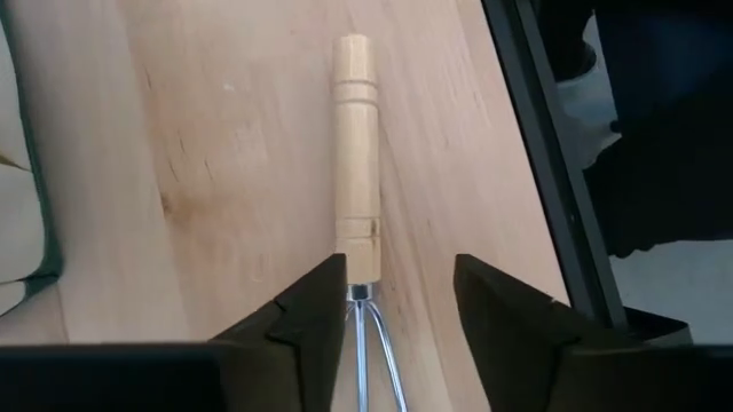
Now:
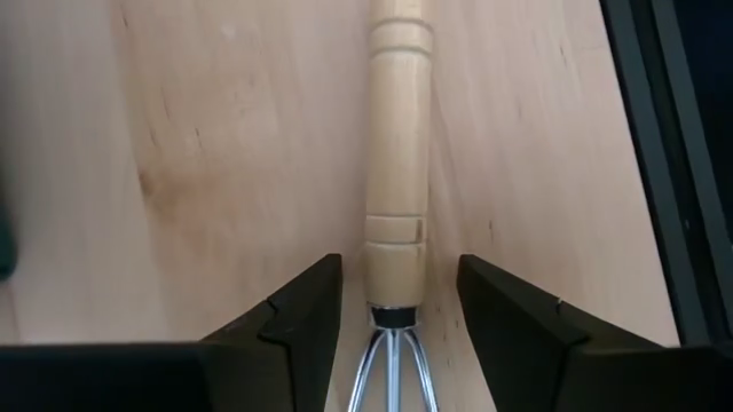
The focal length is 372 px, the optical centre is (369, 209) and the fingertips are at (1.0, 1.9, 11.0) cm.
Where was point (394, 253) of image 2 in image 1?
[358, 245]
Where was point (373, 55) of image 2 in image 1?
[336, 105]
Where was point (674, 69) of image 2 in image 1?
[553, 107]
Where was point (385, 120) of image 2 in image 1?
[346, 151]
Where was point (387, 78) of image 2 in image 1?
[346, 122]
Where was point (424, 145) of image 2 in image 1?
[375, 169]
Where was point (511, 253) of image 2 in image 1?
[446, 243]
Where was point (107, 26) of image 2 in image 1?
[134, 86]
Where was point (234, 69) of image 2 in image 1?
[234, 116]
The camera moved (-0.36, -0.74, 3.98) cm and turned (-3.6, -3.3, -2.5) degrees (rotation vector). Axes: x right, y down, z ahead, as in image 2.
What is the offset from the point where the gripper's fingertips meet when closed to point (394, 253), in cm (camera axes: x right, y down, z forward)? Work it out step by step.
In image 1: (358, 245)
Lens distortion: small
Without the rotation = (358, 245) rotated by (3.6, 3.3, 2.5) degrees = (378, 221)
Shift in y = 221 - 253 = -32 px
Pixels from centre = 221 - 209 = 12 px
Depth = (focal length · move down - pixels from centre · move ahead) / shift = (372 · (-0.74) - 12 · 3.98) / (-32) = (-275.28 - 47.76) / (-32) = -323.04 / (-32) = 10.1 cm
Right of the camera = (x - centre x) · depth / focal length = (394 - 369) · 10.1 / 372 = 0.7 cm
Down from the camera = (y - centre y) · depth / focal length = (253 - 209) · 10.1 / 372 = 1.2 cm
From the fingertips = (right, down, depth) - fingertips = (0.7, 1.2, 10.1) - (1.0, 1.9, 11.0) = (-0.3, -0.7, -0.9) cm
Between the fingers? yes
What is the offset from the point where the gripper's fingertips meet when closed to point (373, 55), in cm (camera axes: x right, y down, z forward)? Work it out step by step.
In image 1: (336, 105)
Lens distortion: small
Without the rotation = (336, 105) rotated by (3.6, 3.3, 2.5) degrees = (362, 79)
Shift in y = 79 - 55 = 24 px
Pixels from centre = 79 - 209 = -130 px
Depth = (focal length · move down - pixels from centre · move ahead) / shift = (372 · (-0.74) - (-130) · 3.98) / 24 = (-275.28 - (-517.4)) / 24 = 242.12 / 24 = 10.1 cm
Right of the camera = (x - centre x) · depth / focal length = (373 - 369) · 10.1 / 372 = 0.1 cm
Down from the camera = (y - centre y) · depth / focal length = (55 - 209) · 10.1 / 372 = -4.2 cm
From the fingertips = (right, down, depth) - fingertips = (0.1, -4.2, 10.1) - (1.0, 1.9, 11.0) = (-0.9, -6.1, -0.9) cm
Between the fingers? no
